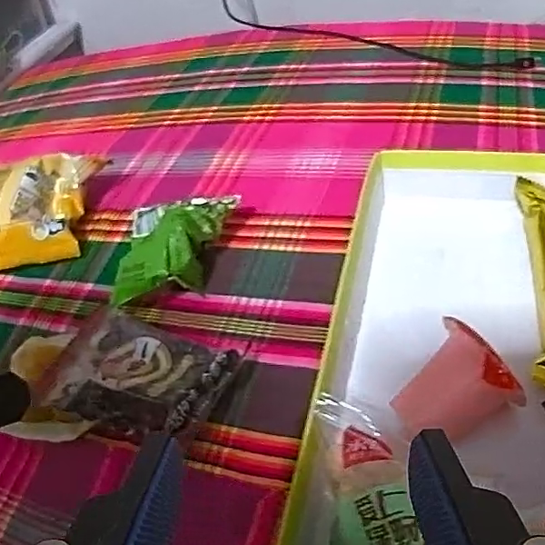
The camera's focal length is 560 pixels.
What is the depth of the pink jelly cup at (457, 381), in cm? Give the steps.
Actual size ~ 4.4 cm
Edge pixels: (403, 424), (495, 352)
Size in the image = sqrt((495 - 403)**2 + (424 - 352)**2) = 117 px
Depth = focal length * actual size / size in the image = 560 * 4.4 / 117 = 21.1 cm
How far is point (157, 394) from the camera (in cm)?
22.8
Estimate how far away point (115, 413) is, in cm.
23.7
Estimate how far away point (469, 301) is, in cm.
26.3
